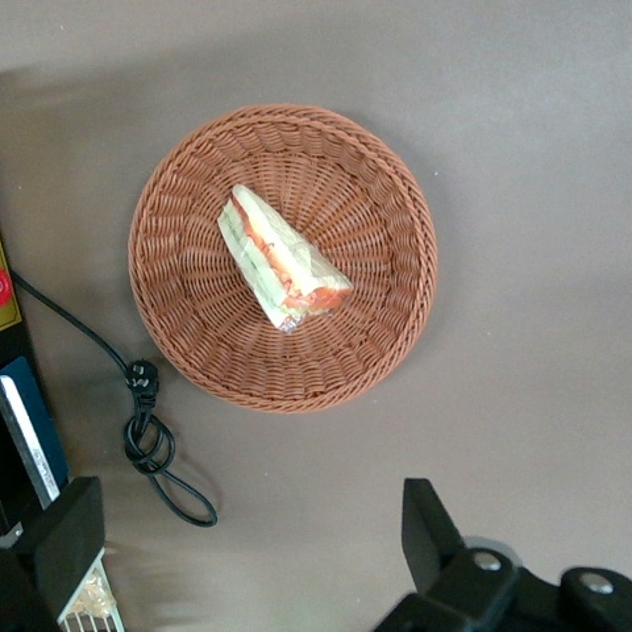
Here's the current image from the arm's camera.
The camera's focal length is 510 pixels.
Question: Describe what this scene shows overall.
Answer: A wrapped sandwich sits in a round brown wicker basket on a plain grey surface, seen from above. A black cable with a plug lies to the left, near some dark items and a yellow piece with a red button-like part. Black gripper parts show at the bottom of the view.

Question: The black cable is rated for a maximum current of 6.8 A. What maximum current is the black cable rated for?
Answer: 6.8 A

Question: For the next grasp on the point at 186,331, shift left or shift right?
Answer: left

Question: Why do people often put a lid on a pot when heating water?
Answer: A lid keeps heat in, so the water boils sooner.

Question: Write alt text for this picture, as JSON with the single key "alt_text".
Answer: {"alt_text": "A wrapped sandwich in a round wicker basket on a grey surface, with a black cable nearby"}

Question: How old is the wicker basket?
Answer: The photo can't tell.

Question: i need the depth for the point at 186,331
In cm, please.
Answer: 53.5

Question: Is the sandwich at 281,260 less than 40 centimeters away from the gripper tips or not?
Answer: Yes

